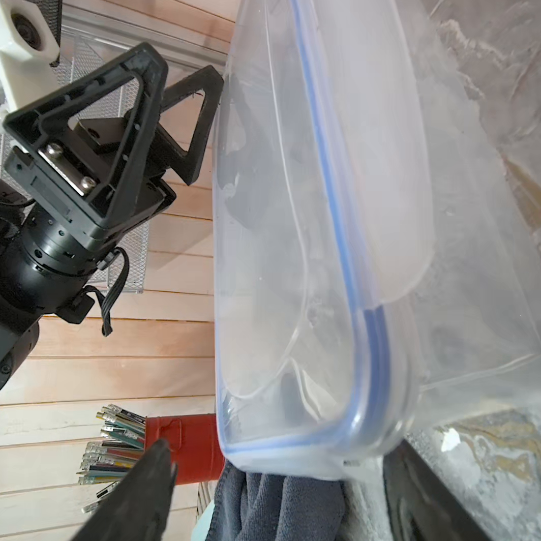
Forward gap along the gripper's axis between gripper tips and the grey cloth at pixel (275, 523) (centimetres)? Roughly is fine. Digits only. 6
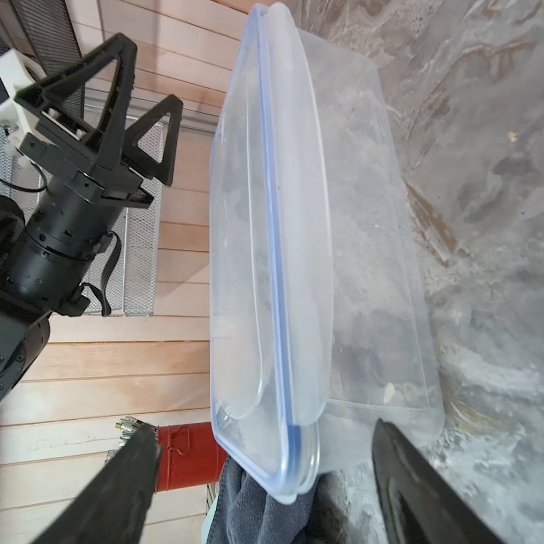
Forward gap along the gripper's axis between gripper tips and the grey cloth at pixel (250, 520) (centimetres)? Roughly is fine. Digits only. 7
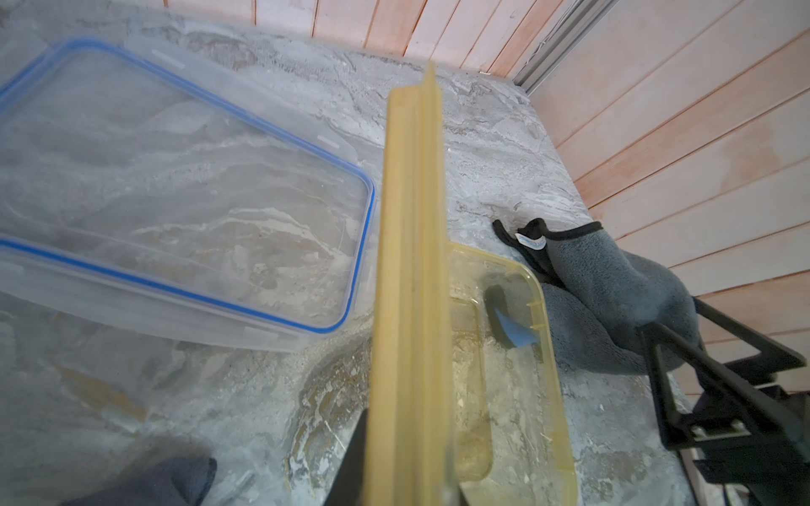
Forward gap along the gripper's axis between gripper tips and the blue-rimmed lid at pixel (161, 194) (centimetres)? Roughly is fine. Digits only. 13
